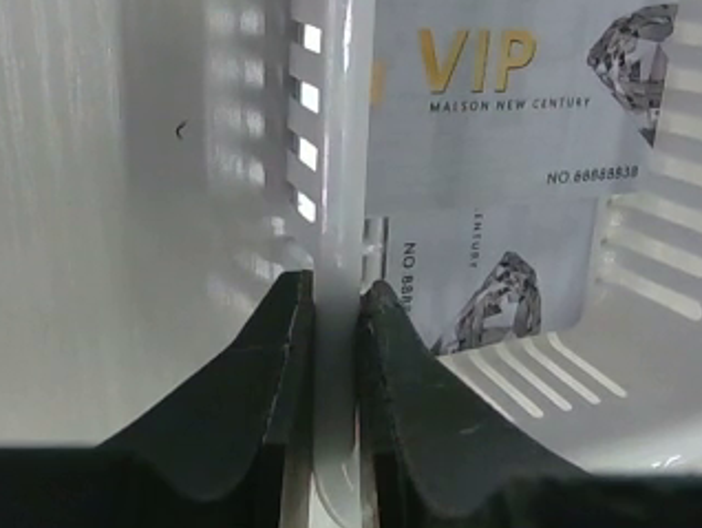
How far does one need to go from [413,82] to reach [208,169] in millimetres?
41

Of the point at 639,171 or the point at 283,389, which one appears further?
the point at 639,171

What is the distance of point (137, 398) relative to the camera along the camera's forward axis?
164 mm

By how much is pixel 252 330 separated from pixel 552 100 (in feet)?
0.292

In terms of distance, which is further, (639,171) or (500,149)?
(639,171)

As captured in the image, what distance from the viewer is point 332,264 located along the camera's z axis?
0.431ft

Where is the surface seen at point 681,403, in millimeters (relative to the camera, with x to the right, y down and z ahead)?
(69, 29, 185)

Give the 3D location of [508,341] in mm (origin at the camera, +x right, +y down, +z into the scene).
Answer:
(35, 17, 195)

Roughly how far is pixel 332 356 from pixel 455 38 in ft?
0.218

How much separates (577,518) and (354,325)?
98 mm

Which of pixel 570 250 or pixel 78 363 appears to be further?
pixel 570 250

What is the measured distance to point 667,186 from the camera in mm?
195

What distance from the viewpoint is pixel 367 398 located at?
0.115 metres

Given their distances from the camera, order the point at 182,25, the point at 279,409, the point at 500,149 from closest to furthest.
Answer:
the point at 279,409
the point at 182,25
the point at 500,149

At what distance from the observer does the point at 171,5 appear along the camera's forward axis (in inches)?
5.57

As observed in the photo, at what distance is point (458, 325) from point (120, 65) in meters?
0.089

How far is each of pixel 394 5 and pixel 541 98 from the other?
4.0 cm

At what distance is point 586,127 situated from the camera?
0.594ft

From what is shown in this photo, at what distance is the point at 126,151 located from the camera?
0.147 m

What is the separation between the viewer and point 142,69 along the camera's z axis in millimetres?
143

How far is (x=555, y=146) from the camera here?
0.587 feet

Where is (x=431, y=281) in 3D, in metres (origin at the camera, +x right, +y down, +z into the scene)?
(0.016, 0.003, 0.179)

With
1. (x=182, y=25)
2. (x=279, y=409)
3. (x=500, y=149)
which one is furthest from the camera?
(x=500, y=149)
